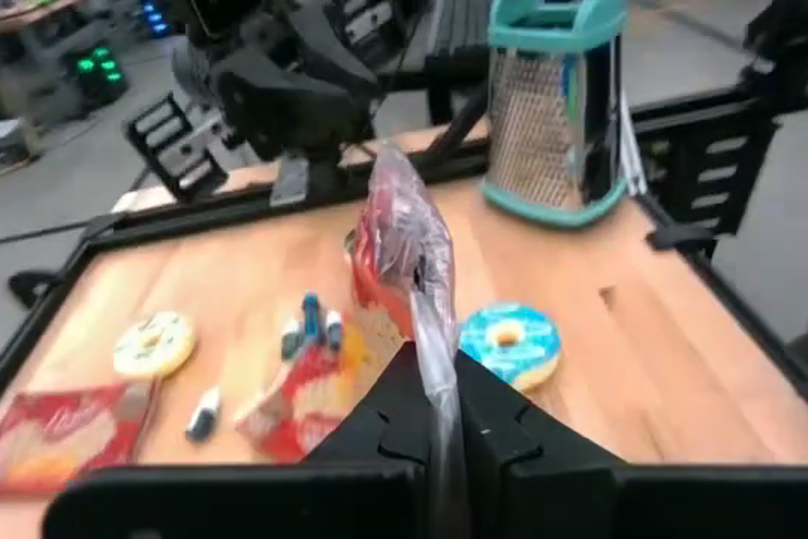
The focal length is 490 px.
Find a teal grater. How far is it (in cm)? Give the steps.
Position in the image: (551, 180)
Edge pixels: (490, 113), (620, 113)
Size in pixels = 620 − 490 = 130 px
Real size ≈ 12.9 cm
Depth = focal length × real size / size in pixels = 490 × 12.9 / 130 = 48.6 cm
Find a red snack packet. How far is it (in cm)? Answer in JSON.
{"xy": [69, 431], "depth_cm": 43.9}
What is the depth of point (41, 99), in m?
3.848
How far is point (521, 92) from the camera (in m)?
0.485
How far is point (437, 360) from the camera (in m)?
0.089
